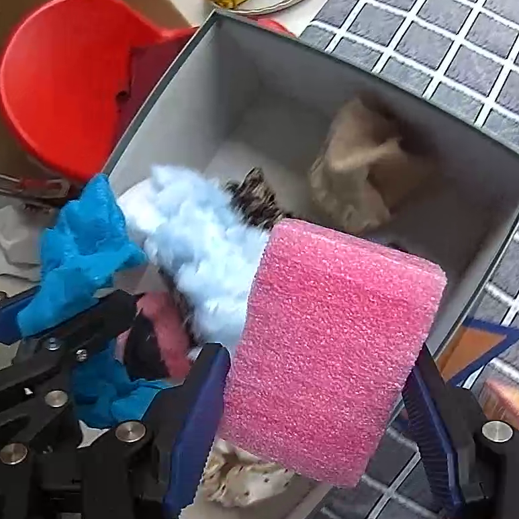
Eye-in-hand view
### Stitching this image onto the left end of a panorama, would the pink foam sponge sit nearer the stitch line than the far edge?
yes

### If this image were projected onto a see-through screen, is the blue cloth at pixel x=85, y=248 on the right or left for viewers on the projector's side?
left

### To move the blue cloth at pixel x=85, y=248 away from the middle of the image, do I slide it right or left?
left

